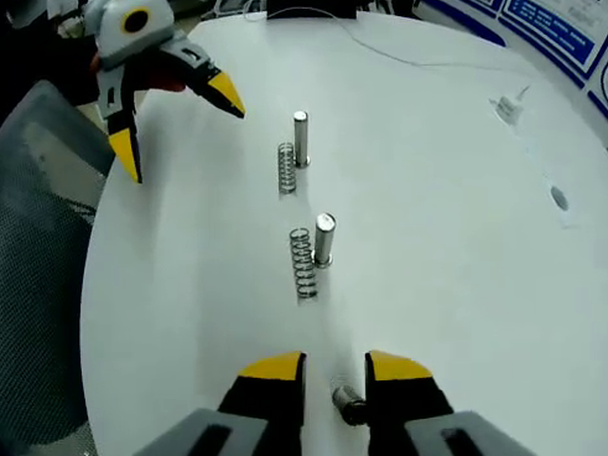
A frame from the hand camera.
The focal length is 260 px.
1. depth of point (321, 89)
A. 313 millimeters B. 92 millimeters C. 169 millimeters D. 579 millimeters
A
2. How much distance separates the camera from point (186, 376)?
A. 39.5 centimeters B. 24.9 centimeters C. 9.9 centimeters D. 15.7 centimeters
D
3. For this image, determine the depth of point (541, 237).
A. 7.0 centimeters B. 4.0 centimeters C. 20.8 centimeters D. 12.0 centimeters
C
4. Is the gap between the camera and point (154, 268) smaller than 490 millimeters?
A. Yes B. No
A
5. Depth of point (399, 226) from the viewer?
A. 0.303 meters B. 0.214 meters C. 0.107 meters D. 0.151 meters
B
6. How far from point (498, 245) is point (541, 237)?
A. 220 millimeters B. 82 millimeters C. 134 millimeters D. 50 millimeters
B
